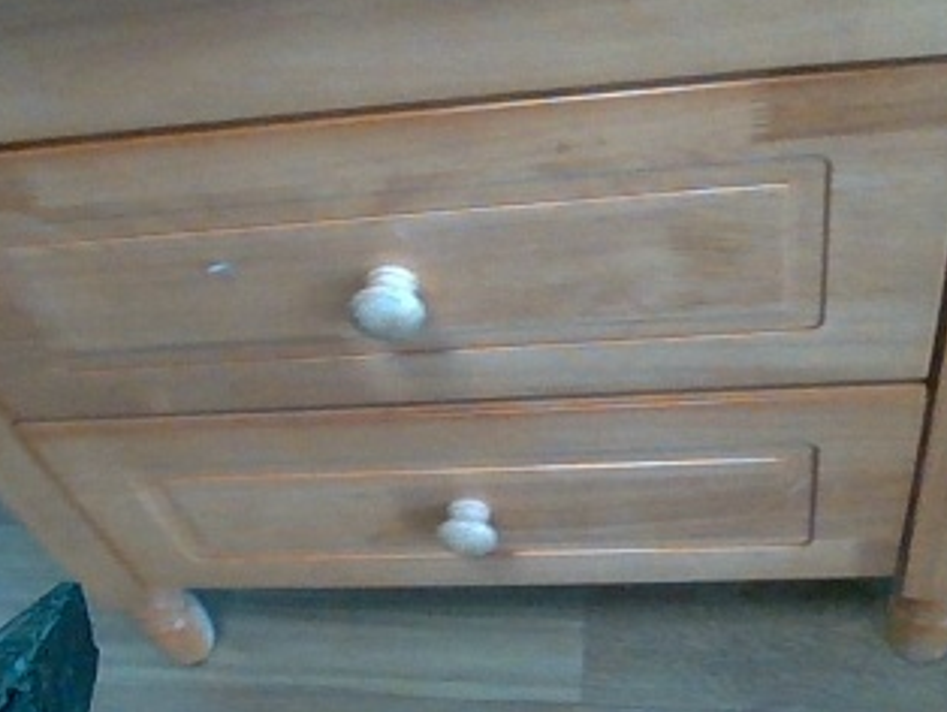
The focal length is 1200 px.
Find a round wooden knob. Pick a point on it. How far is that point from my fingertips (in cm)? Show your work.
Where the fingertips would meet: pixel (558, 612), depth ≈ 10.0 cm
Round wooden knob: pixel (390, 312), depth ≈ 40.2 cm
Forward = object depth − fingertip depth = 40.2 − 10.0 = 30.2 cm
Right of the fingertips ≈ -3.2 cm
Down from the fingertips ≈ -3.3 cm
Straight-line distance = √(forward² + right² + down²) = √(30.2² + (-3.2)² + (-3.3)²) = 30.5 cm
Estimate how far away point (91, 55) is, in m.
0.35
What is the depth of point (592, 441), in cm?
48.1
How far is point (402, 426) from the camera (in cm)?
48.5
